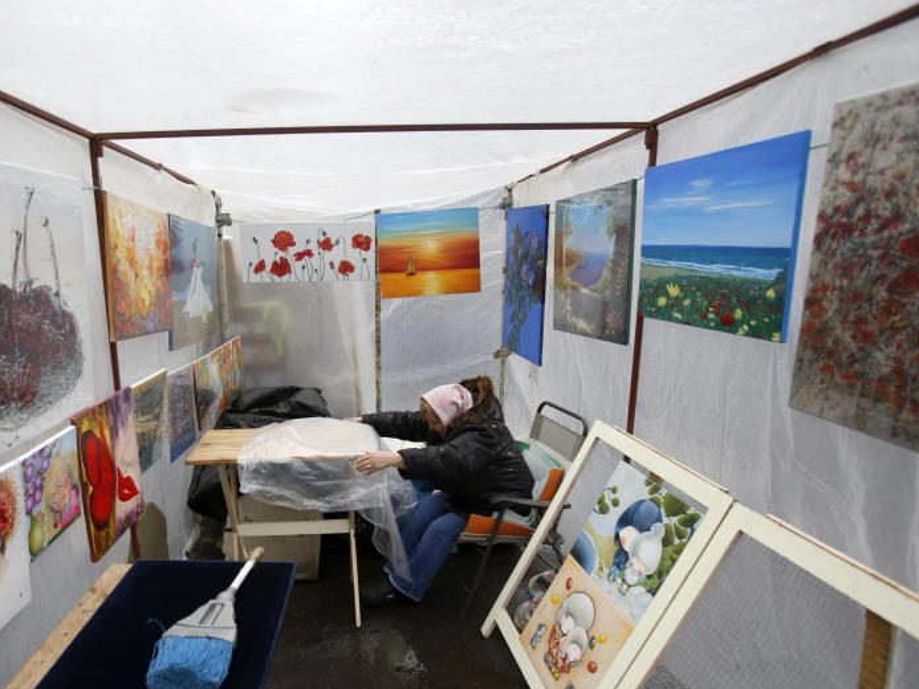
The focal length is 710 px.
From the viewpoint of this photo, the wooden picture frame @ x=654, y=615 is 1944 mm away.
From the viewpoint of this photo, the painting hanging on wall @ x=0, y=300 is 1764 mm away.
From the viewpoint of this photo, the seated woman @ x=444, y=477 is 2876 mm away.
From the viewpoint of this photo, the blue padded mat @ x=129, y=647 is 1760 mm away.
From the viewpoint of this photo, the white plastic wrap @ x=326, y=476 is 2936 mm away.
